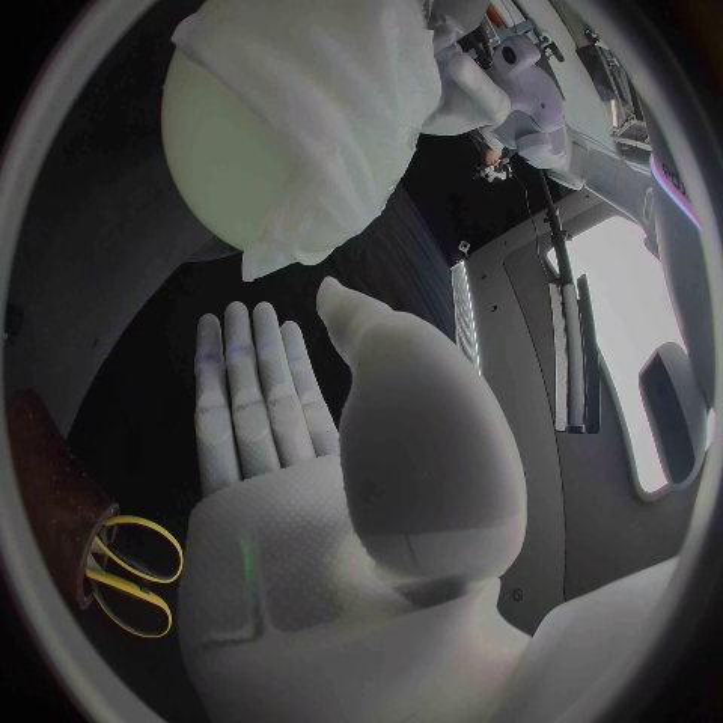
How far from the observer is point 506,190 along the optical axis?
163.1 cm

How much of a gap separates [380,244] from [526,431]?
1424 millimetres

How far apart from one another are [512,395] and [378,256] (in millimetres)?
1278

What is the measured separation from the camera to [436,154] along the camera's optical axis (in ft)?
5.414

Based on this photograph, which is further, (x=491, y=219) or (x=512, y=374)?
(x=491, y=219)

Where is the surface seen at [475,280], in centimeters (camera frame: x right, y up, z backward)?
(138.2, 74.2, -204.1)

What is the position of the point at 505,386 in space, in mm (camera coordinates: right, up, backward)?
(1179, -161, -1341)

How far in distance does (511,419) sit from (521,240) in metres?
1.753

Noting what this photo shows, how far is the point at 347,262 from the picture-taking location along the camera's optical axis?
91.2 centimetres

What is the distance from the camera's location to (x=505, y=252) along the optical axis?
186.3 cm

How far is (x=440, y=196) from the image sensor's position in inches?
76.34

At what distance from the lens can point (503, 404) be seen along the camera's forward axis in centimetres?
128.8

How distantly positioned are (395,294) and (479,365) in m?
0.994

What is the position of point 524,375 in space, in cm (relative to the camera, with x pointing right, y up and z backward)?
(130.9, -9.2, -124.7)

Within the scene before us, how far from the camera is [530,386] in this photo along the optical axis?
117.7 cm

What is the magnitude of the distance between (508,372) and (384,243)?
49.53 inches

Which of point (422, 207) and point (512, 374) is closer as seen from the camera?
point (512, 374)

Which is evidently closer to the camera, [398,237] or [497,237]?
[398,237]

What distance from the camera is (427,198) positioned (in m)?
1.985

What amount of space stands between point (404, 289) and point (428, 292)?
1.389 feet

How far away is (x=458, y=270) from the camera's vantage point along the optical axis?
2.296 m
